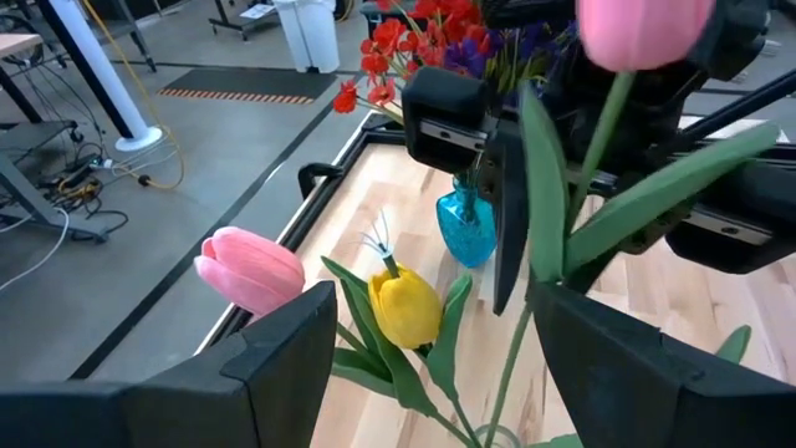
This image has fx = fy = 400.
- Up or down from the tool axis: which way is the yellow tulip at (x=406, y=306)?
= down
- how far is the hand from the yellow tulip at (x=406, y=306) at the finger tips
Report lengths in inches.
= 3.0
